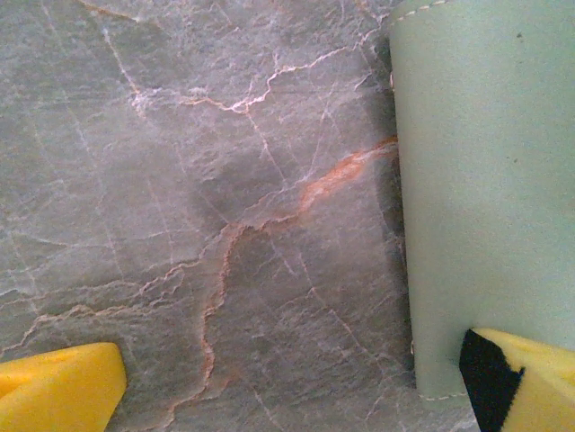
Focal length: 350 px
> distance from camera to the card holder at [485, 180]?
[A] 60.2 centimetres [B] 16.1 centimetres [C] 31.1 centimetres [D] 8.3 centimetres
D
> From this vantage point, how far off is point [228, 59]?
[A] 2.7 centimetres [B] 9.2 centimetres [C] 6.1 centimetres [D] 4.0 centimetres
B
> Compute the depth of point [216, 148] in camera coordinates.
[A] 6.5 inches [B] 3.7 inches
B
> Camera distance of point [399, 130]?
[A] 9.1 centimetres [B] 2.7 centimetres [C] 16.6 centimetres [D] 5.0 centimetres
A
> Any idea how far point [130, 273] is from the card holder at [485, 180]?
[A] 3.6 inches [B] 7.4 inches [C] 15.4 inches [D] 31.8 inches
A
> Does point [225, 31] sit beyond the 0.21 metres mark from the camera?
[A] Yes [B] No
B
